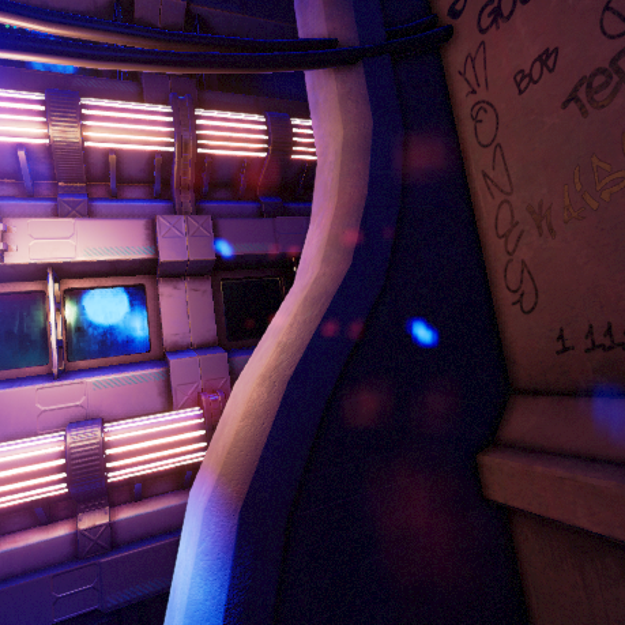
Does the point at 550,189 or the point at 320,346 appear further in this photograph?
the point at 550,189

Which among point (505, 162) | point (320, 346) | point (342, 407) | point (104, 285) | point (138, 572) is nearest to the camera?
point (320, 346)

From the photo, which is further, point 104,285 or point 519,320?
point 104,285

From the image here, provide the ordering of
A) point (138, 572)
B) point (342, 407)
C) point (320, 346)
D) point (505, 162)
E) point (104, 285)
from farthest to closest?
point (104, 285) > point (138, 572) > point (505, 162) > point (342, 407) > point (320, 346)

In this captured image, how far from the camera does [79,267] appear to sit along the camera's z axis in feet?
21.1

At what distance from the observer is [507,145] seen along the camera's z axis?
480 cm

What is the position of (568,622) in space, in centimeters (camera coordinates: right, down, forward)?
(242, 292, 436)

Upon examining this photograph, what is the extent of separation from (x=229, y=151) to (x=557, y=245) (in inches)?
201

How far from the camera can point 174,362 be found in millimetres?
6512

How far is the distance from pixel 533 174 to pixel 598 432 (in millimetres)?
2602

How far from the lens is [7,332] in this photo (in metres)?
6.41

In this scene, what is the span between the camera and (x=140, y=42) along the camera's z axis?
12.7 feet

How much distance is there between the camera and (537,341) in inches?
188

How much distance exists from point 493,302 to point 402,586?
3.14 m

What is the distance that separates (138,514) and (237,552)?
3.73 metres

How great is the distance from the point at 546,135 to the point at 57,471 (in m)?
6.72

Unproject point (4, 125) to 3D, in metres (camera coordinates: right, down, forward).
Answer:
(-4.14, -2.53, 5.68)

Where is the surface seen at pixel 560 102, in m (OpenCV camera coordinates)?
(2.45, -2.08, 4.20)

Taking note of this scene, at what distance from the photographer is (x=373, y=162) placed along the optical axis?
14.8ft

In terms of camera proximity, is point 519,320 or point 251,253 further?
point 251,253

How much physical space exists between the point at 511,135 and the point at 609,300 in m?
2.05

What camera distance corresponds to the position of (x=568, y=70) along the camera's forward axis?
4082 millimetres

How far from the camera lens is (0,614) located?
5456 mm
